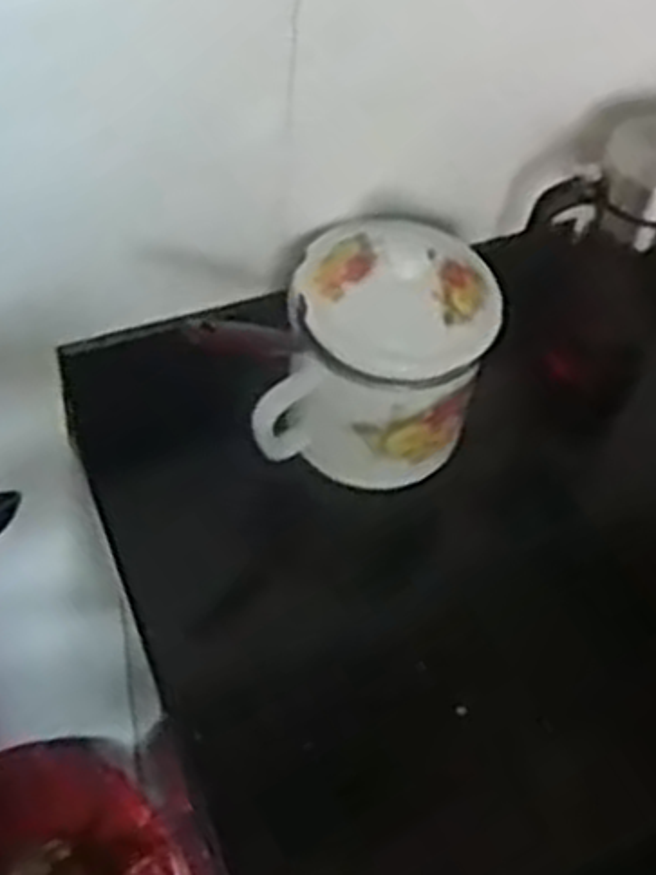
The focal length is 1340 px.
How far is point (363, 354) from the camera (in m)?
0.801
